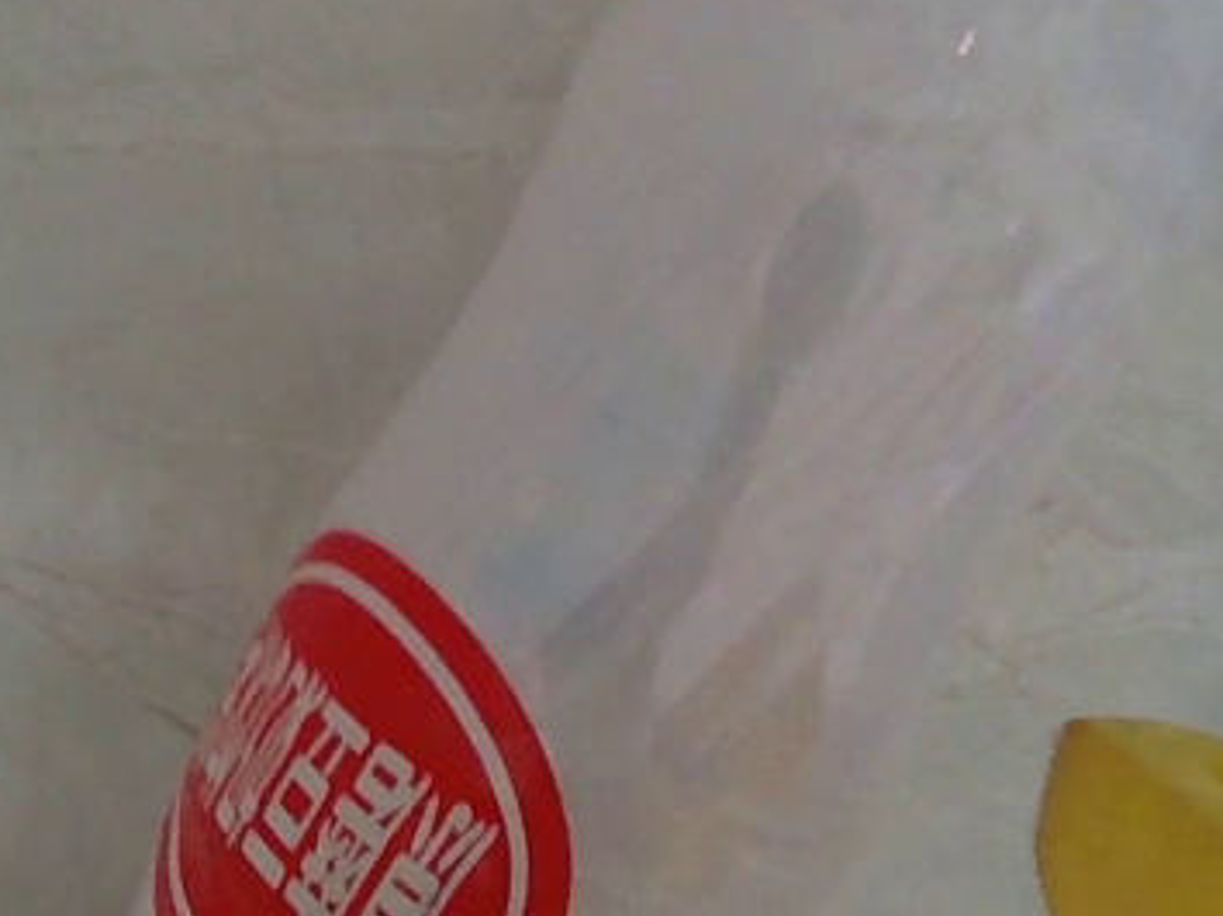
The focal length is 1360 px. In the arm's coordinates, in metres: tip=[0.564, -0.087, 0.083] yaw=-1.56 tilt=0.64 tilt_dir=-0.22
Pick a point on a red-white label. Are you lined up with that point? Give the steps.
Red-white label: at (367, 834)
Spot straight below the gripper: (462, 787)
Error right in the image ≈ -0.006 m
Error up in the image ≈ -0.004 m
Image right, in the arm's axes = (cos(yaw), sin(yaw)) = (cos(-1.56), sin(-1.56)) = (0.011, -1.000)
Image up, in the arm's axes = (-sin(yaw), cos(yaw)) = (1.000, 0.011)
Move = error right · image right + error up · image up = -0.006 · (0.011, -1.000) + (-0.004) · (1.000, 0.011) = (-0.004, 0.006) m
Goal = tip + move = (0.564, -0.087) + (-0.004, 0.006) = (0.560, -0.081) m
Distance to move = √((-0.004)² + 0.006²) = 0.007 m
Lined up (within 0.02 m)? 0.007 < 0.02, so yes
